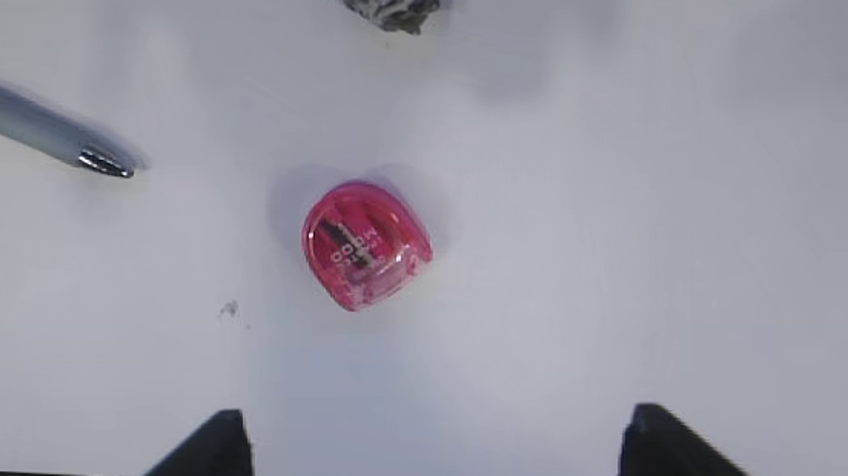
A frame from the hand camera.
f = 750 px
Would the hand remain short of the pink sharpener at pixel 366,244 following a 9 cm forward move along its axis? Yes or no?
yes
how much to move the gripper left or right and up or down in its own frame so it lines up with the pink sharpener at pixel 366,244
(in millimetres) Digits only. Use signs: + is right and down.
[-19, 22]
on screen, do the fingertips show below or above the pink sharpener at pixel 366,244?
below
